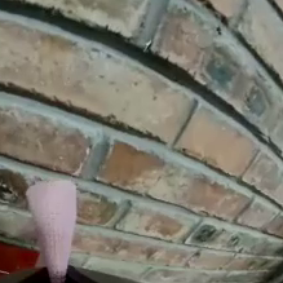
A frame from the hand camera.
- distance camera the point at (13, 151)
(Unit: inches)
= 5.7
- How much farther than the cloth at (51, 226) is the point at (157, 62) from the camera? (Unit: inches)
= 3.1
- checking depth order, the point at (151, 29) or the point at (123, 217) nearer the camera?
= point at (151, 29)
- How far does the point at (145, 207) lie from the point of view of this shot? (Unit: inches)
= 8.9
- How far would I have to move to get from the point at (13, 151) to the cloth at (51, 226) in a straight line? (Unit: inches)
= 3.8
- Distance of the point at (90, 266) from the lens? (Unit: inches)
= 9.8
- What is the direct line distance between the point at (123, 217) and the point at (90, 266)? (Unit: inches)
= 4.4
